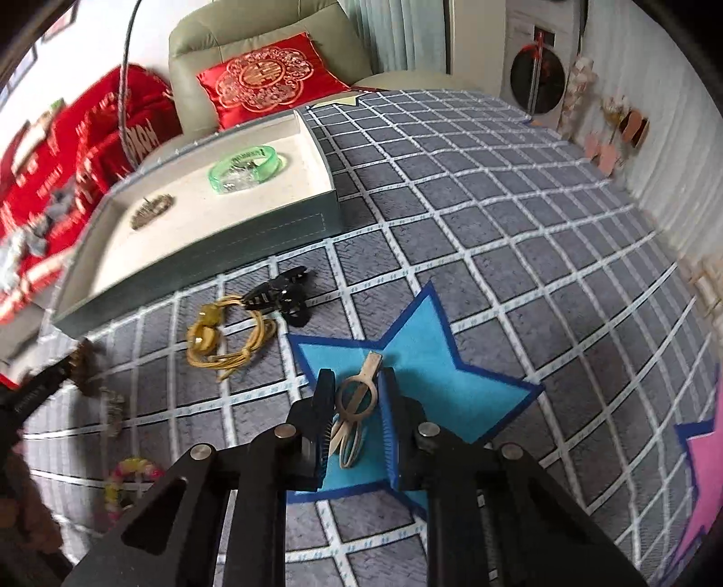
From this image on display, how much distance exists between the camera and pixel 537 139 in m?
0.252

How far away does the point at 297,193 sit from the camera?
8.41 inches

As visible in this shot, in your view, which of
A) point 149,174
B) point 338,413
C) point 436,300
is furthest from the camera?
point 149,174

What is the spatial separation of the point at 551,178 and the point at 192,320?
34.0cm

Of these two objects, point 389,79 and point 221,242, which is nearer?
point 221,242

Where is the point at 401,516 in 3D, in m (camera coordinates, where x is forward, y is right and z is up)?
(0.095, 0.021, -0.091)

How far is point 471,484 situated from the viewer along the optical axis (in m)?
0.052

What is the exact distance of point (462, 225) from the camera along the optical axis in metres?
0.178

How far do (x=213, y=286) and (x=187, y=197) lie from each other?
15.0 centimetres

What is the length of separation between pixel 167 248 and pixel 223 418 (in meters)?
0.164

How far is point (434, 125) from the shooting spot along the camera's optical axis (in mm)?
273

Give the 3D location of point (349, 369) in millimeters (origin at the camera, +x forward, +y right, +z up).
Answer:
(135, -2, -30)

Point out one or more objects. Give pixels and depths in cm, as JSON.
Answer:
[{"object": "beige hair clip", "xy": [355, 407], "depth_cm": 11.6}, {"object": "blue star", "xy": [429, 361], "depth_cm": 13.2}]

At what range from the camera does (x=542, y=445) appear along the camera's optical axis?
101mm

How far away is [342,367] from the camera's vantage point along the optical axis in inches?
5.35

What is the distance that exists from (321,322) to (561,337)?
139mm

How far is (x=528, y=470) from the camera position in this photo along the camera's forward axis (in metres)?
0.053

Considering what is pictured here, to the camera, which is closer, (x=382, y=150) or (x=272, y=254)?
(x=272, y=254)
